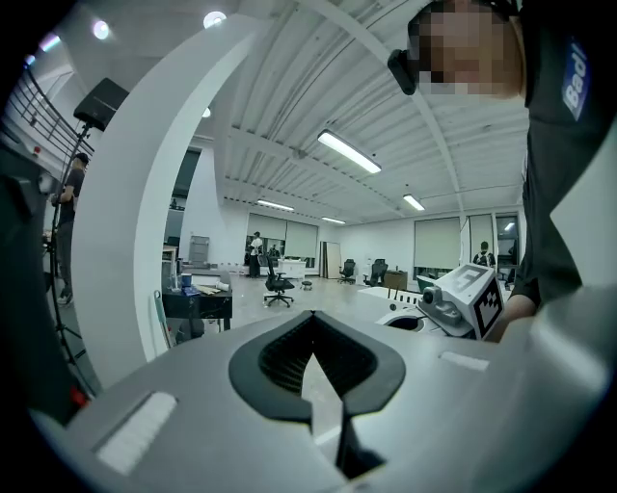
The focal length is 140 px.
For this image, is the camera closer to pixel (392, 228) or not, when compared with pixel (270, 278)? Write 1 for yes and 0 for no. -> 0
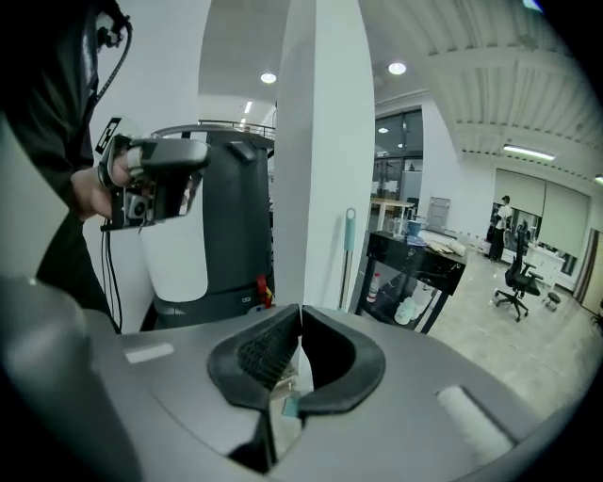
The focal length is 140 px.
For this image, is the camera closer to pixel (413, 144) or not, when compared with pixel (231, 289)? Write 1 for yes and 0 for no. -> 0
